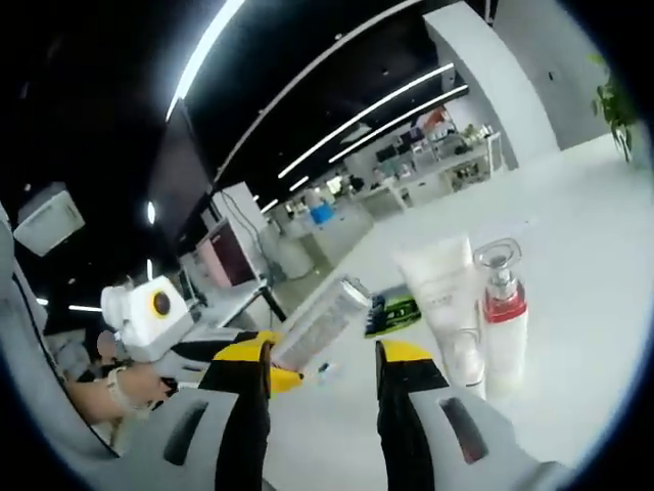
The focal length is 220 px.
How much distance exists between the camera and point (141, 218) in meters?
2.847

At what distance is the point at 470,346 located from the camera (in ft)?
0.382

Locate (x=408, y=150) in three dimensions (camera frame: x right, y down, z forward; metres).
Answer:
(2.035, -2.289, 4.544)

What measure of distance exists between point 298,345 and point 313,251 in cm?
362.7

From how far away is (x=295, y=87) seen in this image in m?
2.574

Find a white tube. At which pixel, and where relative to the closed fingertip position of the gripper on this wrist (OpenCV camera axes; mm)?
[439,284], offset (78, -26, 19)

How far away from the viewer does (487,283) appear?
0.406ft

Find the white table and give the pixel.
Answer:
[582,235]

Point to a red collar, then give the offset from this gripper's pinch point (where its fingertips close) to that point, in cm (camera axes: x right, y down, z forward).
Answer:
[501,307], offset (11.9, -1.1, -1.3)

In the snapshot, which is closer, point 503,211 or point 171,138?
point 503,211

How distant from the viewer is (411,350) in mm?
89

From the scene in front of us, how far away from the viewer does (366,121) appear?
4.703 metres

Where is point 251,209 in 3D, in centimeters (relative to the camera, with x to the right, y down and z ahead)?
(-163.6, -85.9, 474.7)

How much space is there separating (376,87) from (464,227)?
410.8cm

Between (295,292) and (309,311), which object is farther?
(295,292)

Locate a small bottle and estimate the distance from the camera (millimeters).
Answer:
[468,360], 114 millimeters

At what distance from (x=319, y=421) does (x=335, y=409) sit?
0.031 meters

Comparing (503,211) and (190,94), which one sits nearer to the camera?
(503,211)

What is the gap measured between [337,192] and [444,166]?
10.935ft

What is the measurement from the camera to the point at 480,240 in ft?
1.403

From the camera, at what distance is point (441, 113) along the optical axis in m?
4.051
